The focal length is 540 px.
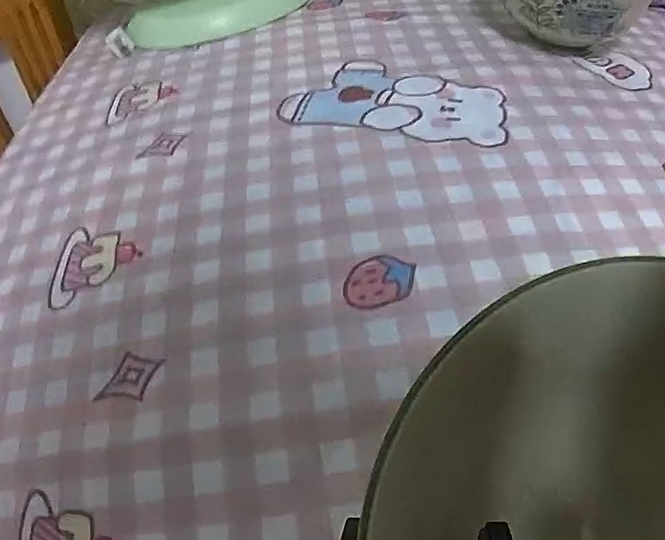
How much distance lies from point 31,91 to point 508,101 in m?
0.545

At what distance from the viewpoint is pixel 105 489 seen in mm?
180

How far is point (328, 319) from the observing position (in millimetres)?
216

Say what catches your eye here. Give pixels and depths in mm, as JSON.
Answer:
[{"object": "green bowl", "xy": [627, 447], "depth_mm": 110}, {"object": "table", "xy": [261, 239], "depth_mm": 249}]

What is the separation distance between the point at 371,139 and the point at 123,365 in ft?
0.562

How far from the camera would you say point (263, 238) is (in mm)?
249

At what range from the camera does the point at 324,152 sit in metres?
0.286

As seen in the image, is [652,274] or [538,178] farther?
[538,178]

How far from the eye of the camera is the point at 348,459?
0.581ft

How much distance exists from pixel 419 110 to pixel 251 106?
10.3cm

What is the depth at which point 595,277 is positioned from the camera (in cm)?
10.3

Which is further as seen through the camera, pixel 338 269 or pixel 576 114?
pixel 576 114

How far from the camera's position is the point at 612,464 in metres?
0.111

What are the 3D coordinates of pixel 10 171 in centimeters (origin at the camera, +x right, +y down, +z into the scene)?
(-22.9, -8.2, 33.1)

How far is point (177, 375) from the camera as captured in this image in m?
0.208

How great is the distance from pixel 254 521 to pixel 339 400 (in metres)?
0.054

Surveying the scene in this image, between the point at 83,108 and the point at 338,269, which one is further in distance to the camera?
the point at 83,108

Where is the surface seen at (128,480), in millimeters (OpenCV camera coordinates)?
(-79, 74, 181)
